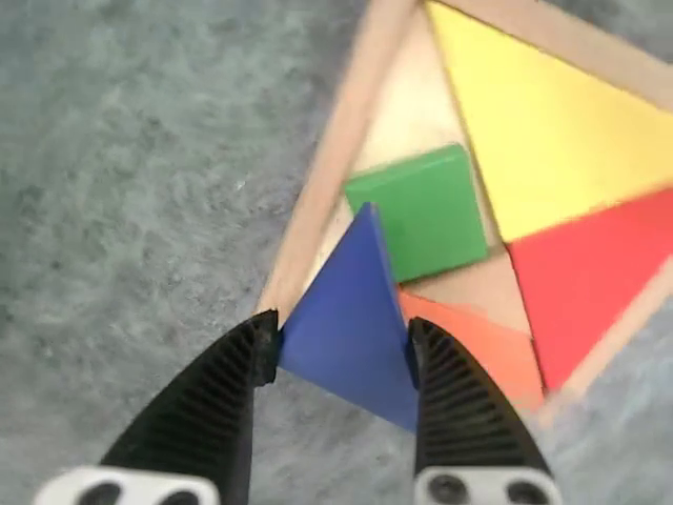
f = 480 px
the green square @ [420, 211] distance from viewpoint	6 in
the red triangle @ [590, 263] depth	6 in
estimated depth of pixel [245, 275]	6 in
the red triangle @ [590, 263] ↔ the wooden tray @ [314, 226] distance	4 in
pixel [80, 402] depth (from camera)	7 in
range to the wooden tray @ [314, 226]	6 in
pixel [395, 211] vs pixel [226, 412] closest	Pixel [226, 412]
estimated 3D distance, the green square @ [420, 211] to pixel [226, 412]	3 in
